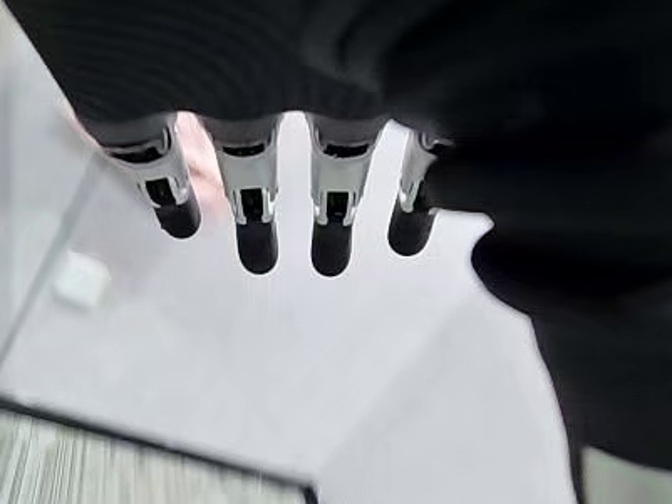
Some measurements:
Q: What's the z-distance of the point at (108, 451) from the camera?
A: 98.7 centimeters
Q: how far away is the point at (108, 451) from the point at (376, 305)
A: 62.4 centimeters
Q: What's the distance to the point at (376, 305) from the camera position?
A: 108.9 centimeters
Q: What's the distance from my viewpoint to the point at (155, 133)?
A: 13.5 centimeters
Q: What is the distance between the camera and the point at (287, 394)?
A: 109.2 centimeters
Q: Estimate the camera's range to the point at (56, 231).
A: 83.7 centimeters
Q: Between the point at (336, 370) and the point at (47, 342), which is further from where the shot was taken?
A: the point at (336, 370)
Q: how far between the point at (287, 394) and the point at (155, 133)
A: 101.6 centimeters
